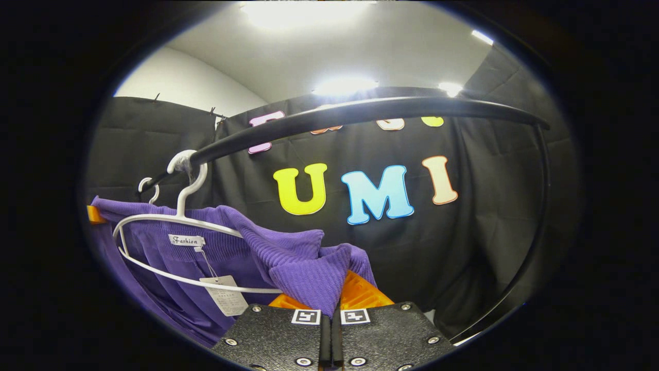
**Question:** How far from the purple ribbed knit garment seen at x=304, y=267 is pixel x=252, y=168 in centimeters?
**Answer:** 113.8

**Question:** Range to pixel x=412, y=94 in centimeters?
**Answer:** 106.6

**Question:** How far does pixel x=410, y=74 lie from the point of view of this shot in centimeters?
**Answer:** 242.0

**Question:** Report the depth difference of pixel x=346, y=73 with respect to pixel x=252, y=168. [centimeters]
**Answer:** 150.2

**Question:** Based on this photo, what's the distance between pixel x=330, y=215 and pixel x=346, y=73 in centimeters?
**Answer:** 327.9

